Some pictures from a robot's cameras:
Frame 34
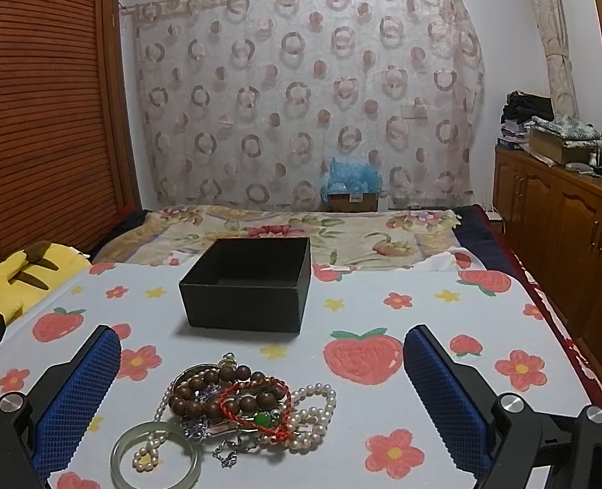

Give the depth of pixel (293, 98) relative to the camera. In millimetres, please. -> The z-distance from the camera to pixel (293, 98) is 2051 millimetres.
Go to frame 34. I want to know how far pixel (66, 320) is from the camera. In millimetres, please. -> Looking through the camera, pixel (66, 320) is about 380 millimetres away.
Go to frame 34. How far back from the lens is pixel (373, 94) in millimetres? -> The picture puts pixel (373, 94) at a depth of 1994 millimetres.
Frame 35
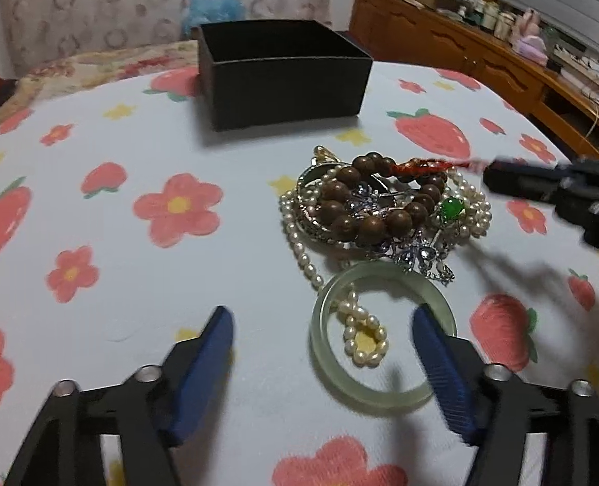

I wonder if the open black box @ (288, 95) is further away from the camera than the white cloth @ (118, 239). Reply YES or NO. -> YES.
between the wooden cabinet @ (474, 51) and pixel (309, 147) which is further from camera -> Between the wooden cabinet @ (474, 51) and pixel (309, 147), the greater distance from the camera belongs to the wooden cabinet @ (474, 51).
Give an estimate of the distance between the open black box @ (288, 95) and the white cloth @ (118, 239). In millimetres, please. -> The open black box @ (288, 95) and the white cloth @ (118, 239) sit about 157 millimetres from each other.
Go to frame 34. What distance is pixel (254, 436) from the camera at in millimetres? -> Along the camera's viewing axis, pixel (254, 436) is 235 millimetres out.
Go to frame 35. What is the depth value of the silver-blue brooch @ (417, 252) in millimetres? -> The camera's distance to the silver-blue brooch @ (417, 252) comes out to 150 millimetres.
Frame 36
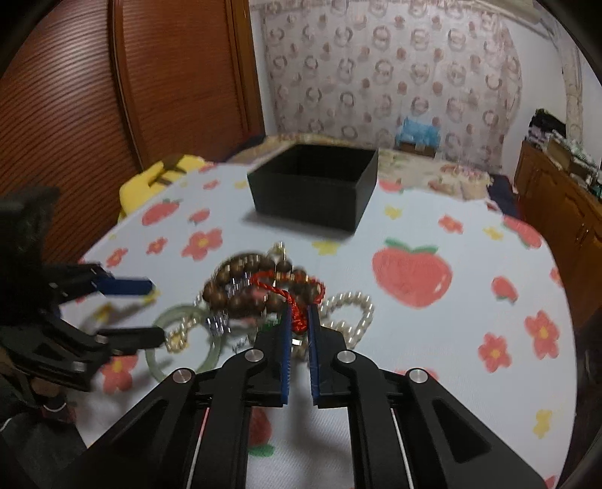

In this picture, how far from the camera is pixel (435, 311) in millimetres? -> From the lens, pixel (435, 311) is about 161 millimetres away.
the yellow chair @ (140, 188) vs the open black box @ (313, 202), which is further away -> Of the yellow chair @ (140, 188) and the open black box @ (313, 202), the more distant from the viewpoint is the yellow chair.
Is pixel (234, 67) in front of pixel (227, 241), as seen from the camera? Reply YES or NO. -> NO.
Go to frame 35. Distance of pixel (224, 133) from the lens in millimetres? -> The range from the camera to pixel (224, 133) is 226 millimetres.
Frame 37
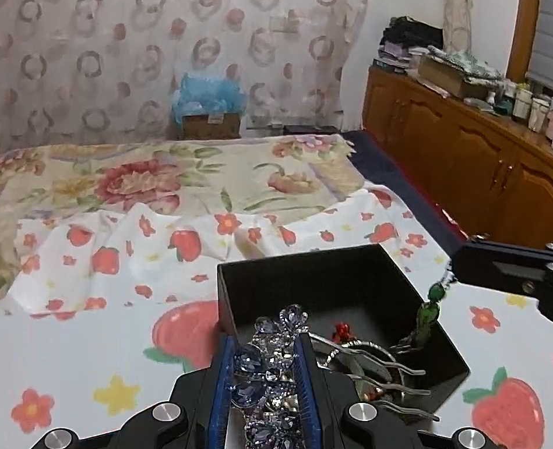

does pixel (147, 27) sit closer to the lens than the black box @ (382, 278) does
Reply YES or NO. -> NO.
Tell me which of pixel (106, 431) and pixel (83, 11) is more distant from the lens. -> From the camera's viewpoint, the farther of pixel (106, 431) and pixel (83, 11) is pixel (83, 11).
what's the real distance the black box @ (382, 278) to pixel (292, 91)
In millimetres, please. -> Measured point to point, the black box @ (382, 278) and pixel (292, 91) are 1902 millimetres apart.
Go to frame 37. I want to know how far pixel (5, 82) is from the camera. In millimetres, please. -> In camera coordinates, pixel (5, 82) has a depth of 1419 millimetres.
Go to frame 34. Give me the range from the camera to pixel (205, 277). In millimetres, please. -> Seen from the camera, pixel (205, 277) lies at a depth of 418 millimetres.
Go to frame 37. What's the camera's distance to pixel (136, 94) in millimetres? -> From the lens, pixel (136, 94) is about 1752 millimetres away.
